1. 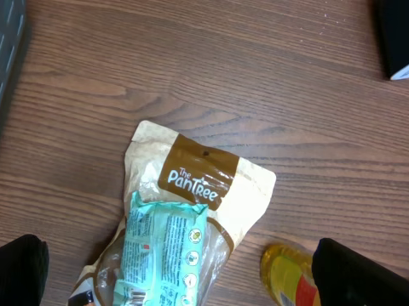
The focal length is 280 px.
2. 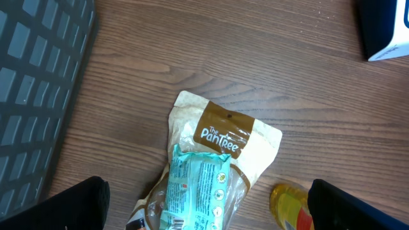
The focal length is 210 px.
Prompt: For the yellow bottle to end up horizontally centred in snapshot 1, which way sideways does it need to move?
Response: left

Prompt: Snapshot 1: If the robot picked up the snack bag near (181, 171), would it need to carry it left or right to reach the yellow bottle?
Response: right

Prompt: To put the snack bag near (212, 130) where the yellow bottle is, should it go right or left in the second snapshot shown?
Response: right

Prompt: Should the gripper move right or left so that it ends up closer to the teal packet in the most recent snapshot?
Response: left

